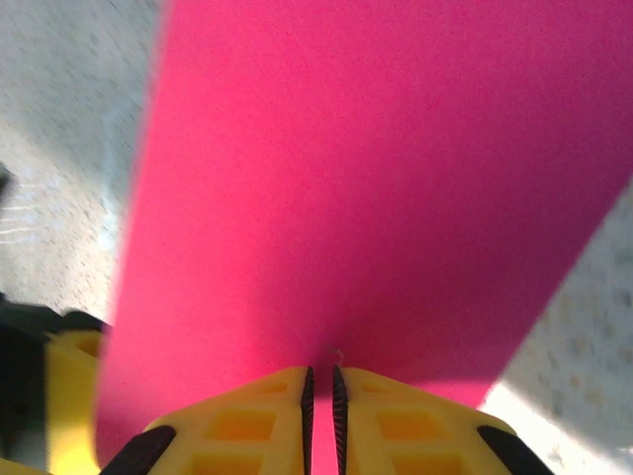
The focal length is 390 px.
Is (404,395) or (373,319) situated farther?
(373,319)

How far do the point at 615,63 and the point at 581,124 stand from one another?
0.011 metres

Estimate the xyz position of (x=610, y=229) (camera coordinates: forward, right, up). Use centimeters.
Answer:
(7.7, 5.9, 0.2)

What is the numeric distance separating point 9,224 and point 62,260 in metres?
0.149

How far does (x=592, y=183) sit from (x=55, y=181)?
0.319 metres

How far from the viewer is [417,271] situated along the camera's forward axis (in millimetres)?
90

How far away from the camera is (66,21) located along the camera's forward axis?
0.224m

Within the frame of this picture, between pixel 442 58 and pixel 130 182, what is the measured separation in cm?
17.8

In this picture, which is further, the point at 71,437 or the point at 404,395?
the point at 71,437

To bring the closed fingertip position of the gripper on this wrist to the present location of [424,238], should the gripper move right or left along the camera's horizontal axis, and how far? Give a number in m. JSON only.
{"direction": "right", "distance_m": 0.023}

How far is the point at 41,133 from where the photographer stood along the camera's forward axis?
28.3 centimetres

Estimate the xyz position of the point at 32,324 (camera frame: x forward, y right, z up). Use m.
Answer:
(0.135, -0.101, -0.029)

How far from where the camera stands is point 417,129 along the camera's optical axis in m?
0.083

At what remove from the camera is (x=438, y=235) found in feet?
0.287

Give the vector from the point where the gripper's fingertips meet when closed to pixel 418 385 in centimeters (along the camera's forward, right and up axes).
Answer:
(0.4, 2.4, -0.2)

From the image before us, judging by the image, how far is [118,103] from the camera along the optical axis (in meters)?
0.200

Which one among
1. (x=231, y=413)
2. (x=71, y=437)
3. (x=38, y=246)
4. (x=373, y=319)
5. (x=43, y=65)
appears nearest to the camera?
(x=231, y=413)

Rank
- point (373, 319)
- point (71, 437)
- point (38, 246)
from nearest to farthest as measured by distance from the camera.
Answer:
point (373, 319) → point (71, 437) → point (38, 246)

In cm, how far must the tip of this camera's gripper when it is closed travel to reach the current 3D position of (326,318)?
1.6

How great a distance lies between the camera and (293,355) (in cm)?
10.2

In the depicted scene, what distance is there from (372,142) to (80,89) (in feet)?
0.719

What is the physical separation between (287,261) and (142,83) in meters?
0.139

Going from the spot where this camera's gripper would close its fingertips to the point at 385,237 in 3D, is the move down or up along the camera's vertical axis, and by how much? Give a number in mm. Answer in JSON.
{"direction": "up", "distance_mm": 35}

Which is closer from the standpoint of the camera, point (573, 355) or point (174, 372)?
point (573, 355)

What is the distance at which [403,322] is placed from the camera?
0.094 meters

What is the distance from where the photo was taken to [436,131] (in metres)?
0.082

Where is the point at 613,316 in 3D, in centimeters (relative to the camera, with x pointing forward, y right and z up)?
(7.9, 6.1, -1.5)
